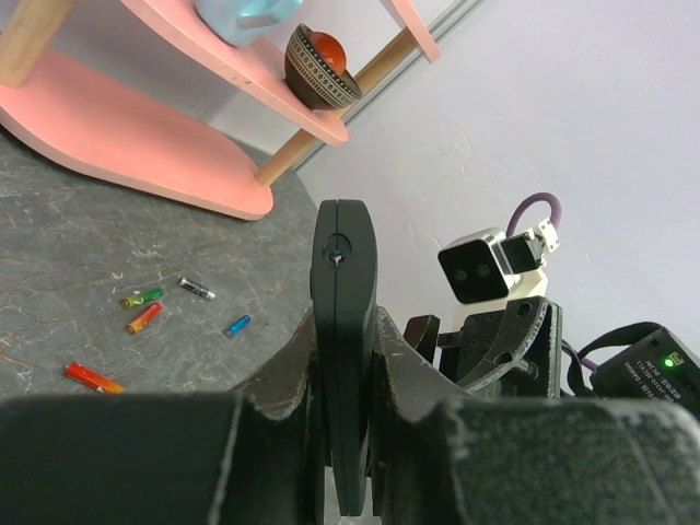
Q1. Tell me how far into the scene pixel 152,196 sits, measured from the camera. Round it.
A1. 52 centimeters

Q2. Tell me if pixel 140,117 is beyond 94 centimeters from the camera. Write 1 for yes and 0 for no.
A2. 0

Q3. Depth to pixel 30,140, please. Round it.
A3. 40 centimeters

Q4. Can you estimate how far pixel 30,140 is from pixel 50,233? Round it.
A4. 10 centimeters

